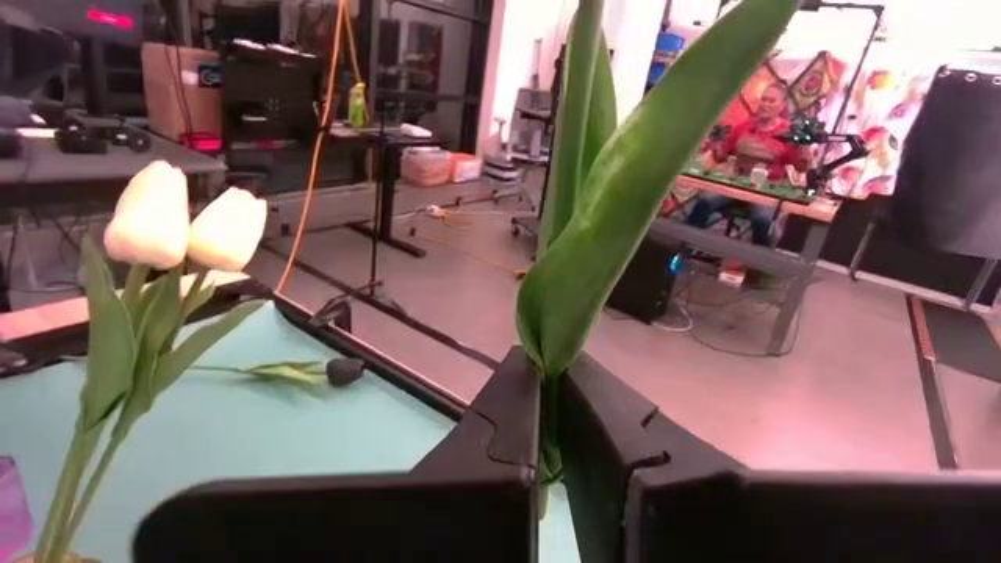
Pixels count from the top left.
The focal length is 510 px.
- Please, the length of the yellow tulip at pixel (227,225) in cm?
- 4.6 cm
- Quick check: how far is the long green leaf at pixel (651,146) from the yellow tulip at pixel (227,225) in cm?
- 25.2 cm
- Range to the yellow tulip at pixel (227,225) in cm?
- 27.0 cm
